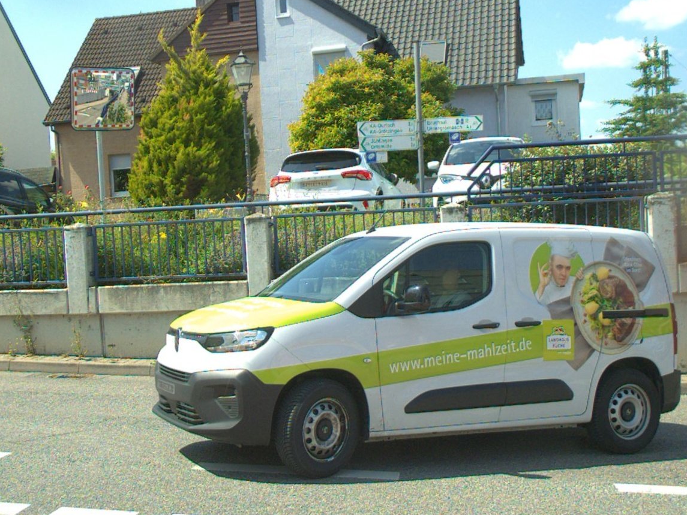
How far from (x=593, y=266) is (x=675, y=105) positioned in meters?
49.1

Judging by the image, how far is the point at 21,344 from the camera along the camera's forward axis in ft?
43.7

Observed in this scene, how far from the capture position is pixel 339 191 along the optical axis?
1526 centimetres

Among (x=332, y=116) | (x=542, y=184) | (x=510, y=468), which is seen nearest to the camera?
(x=510, y=468)

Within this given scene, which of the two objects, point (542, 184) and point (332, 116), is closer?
point (542, 184)

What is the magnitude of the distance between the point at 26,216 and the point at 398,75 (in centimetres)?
1598

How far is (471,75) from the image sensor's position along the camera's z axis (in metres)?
31.8

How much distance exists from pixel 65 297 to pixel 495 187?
595 cm

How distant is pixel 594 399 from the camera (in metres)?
7.90

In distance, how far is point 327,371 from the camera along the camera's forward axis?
22.5ft

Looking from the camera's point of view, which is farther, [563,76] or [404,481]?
[563,76]

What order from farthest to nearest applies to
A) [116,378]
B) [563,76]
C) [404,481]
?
1. [563,76]
2. [116,378]
3. [404,481]

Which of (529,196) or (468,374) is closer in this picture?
(468,374)

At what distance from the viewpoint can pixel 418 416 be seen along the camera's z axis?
282 inches

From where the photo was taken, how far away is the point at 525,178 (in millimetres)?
13326

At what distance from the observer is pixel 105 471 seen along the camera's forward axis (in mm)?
6935

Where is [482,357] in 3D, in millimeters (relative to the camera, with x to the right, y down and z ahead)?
(1054, 722, 7443)

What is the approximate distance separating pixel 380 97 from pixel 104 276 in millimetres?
14755

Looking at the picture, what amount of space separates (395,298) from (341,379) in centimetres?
70

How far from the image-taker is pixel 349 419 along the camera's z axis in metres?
7.00

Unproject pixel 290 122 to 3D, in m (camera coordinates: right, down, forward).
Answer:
(-1.84, -4.44, 33.39)

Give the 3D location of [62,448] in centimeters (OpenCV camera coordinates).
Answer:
(-224, 145, 761)

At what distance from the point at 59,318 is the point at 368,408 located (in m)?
7.39
